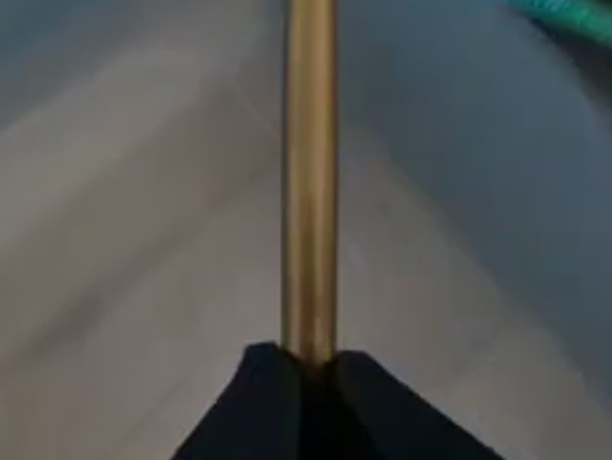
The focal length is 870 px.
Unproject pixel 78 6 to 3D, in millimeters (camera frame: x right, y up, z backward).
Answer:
(-54, 53, -204)

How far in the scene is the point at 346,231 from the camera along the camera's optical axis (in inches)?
8.03

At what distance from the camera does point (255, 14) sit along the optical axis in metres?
0.215

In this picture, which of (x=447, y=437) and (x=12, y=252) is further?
(x=12, y=252)

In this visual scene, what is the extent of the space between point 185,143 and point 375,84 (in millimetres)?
47

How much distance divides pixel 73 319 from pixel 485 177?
0.100 meters

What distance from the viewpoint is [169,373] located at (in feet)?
0.603

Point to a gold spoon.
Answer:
(308, 81)

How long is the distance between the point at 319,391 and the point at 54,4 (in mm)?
138

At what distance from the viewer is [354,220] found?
0.205 meters

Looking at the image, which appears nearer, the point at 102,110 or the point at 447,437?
the point at 447,437

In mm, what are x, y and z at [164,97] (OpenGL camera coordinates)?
(-34, 31, -204)

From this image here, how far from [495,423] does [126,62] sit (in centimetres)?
11.9

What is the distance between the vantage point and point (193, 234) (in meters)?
0.195

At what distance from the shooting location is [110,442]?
17.7 cm

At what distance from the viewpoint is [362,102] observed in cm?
21.0

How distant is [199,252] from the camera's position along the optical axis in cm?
19.4

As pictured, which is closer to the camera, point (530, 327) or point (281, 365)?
point (281, 365)
